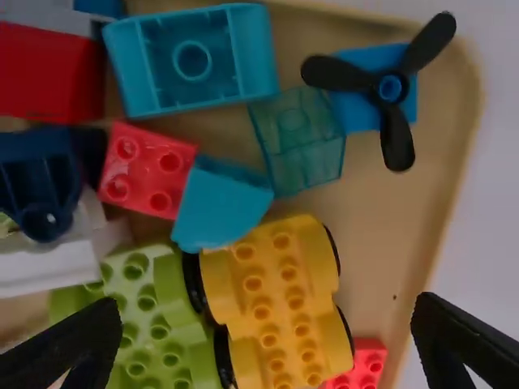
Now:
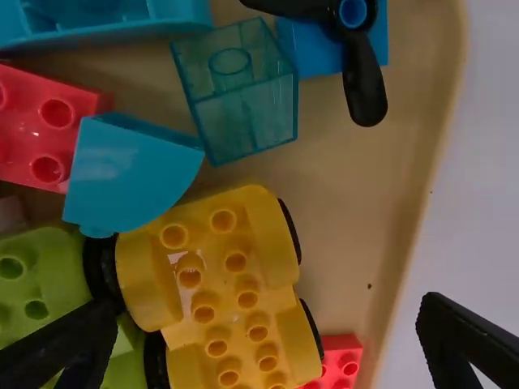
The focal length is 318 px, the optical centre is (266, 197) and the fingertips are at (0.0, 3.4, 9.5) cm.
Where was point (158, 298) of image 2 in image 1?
[230, 299]
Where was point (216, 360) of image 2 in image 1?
[268, 350]
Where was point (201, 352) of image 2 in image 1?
[256, 344]
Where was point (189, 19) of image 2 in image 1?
[266, 94]
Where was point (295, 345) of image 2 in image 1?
[331, 343]
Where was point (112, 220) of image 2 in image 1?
[204, 240]
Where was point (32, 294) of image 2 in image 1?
[143, 292]
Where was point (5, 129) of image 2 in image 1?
[134, 173]
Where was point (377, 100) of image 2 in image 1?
[406, 155]
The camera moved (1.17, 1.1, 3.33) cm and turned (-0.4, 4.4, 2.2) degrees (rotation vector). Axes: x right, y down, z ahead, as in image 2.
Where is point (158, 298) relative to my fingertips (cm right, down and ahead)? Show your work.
In image 1: (230, 299)
Lens distortion: small
Without the rotation = (230, 299) rotated by (0.4, -4.4, -2.2) degrees = (209, 299)
Disparity in x = 209 - 158 = 51 px
Pixels from centre = 209 - 266 = -57 px
Depth = (focal length · move right - pixels from centre · move ahead) / disparity = (318 · 1.17 - (-57) · 3.33) / 51 = (372.06 - (-189.81)) / 51 = 561.87 / 51 = 11.0 cm
Right of the camera = (x - centre x) · depth / focal length = (158 - 266) · 11.0 / 318 = -3.7 cm
Down from the camera = (y - centre y) · depth / focal length = (298 - 197) · 11.0 / 318 = 3.5 cm
From the fingertips = (right, down, depth) - fingertips = (-3.7, 3.5, 11.0) - (0.0, 3.4, 9.5) = (-3.7, 0.1, 1.5) cm
If I closed now, would that point be between the fingertips? maybe
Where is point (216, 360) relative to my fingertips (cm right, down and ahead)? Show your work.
In image 1: (268, 350)
Lens distortion: small
Without the rotation = (268, 350) rotated by (0.4, -4.4, -2.2) degrees = (249, 348)
Disparity in x = 249 - 216 = 33 px
Pixels from centre = 249 - 266 = -17 px
Depth = (focal length · move right - pixels from centre · move ahead) / disparity = (318 · 1.17 - (-17) · 3.33) / 33 = (372.06 - (-56.61)) / 33 = 428.67 / 33 = 13.0 cm
Right of the camera = (x - centre x) · depth / focal length = (216 - 266) · 13.0 / 318 = -2.0 cm
Down from the camera = (y - centre y) · depth / focal length = (360 - 197) · 13.0 / 318 = 6.7 cm
From the fingertips = (right, down, depth) - fingertips = (-2.0, 6.7, 13.0) - (0.0, 3.4, 9.5) = (-2.0, 3.3, 3.5) cm
If I closed now, would that point be between the fingertips? no
